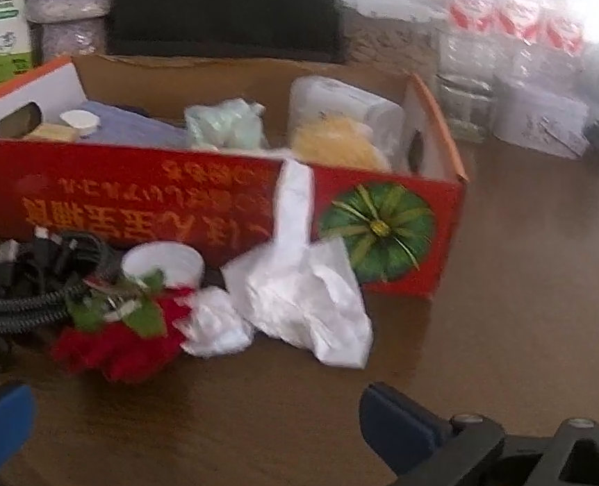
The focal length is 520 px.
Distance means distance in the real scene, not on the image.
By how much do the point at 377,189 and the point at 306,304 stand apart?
0.210ft

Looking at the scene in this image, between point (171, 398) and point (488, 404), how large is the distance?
0.461ft

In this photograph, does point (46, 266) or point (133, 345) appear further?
point (46, 266)

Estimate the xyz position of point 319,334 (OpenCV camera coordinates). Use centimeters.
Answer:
(0.9, 4.1, 22.9)

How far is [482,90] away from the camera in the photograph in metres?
0.51

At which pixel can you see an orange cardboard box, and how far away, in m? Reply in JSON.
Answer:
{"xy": [128, 207], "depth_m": 0.265}

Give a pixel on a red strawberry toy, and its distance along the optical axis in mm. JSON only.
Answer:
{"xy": [122, 346], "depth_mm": 182}

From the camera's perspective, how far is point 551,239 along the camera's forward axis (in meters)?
0.35

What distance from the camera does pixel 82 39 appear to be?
574 mm

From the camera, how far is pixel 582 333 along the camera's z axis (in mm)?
265

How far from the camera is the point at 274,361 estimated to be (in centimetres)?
22.8

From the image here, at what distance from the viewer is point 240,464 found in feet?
0.59

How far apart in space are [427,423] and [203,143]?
0.28 m

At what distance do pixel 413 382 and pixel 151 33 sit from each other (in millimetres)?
500

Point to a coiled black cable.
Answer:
(45,284)

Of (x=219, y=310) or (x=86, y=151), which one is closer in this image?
(x=219, y=310)

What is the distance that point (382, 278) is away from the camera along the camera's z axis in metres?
0.27

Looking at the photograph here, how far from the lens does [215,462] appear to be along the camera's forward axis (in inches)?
7.05

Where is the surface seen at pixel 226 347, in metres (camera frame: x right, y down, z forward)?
(-0.031, 0.046, 0.221)

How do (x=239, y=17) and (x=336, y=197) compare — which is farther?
(x=239, y=17)
